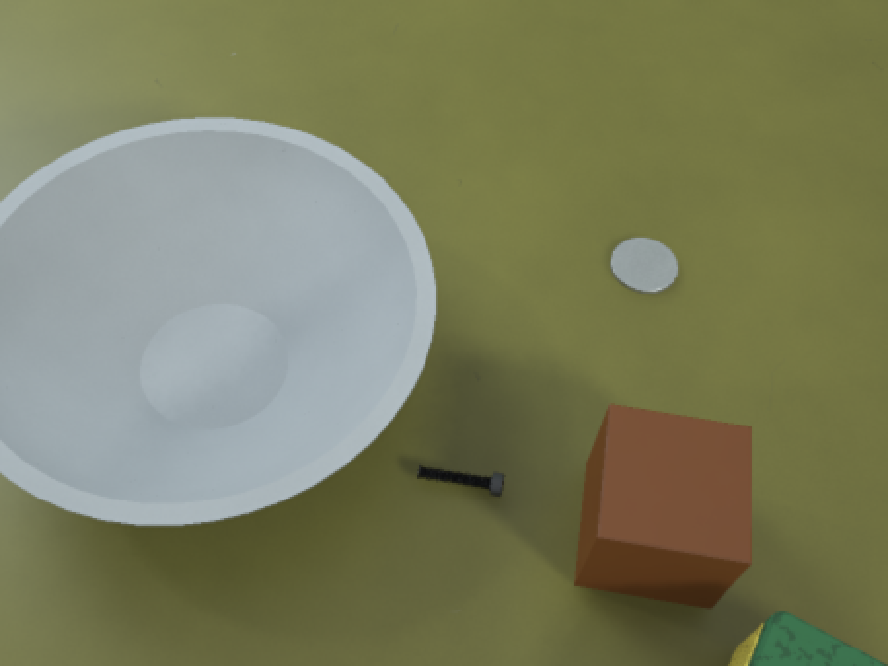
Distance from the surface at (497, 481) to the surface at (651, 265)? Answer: 8.8 centimetres
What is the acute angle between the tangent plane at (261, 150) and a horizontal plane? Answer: 56°
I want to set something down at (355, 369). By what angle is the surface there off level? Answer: 43°
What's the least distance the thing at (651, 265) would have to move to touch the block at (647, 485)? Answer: 5.8 centimetres
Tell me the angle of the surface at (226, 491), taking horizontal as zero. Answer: 49°
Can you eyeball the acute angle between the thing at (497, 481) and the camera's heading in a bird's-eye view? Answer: 84°
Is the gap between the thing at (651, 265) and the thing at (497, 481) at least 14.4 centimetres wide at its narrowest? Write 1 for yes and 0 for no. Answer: 0
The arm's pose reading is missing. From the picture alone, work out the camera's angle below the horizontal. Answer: 58°
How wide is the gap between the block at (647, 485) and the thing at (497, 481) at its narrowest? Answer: 2.1 centimetres
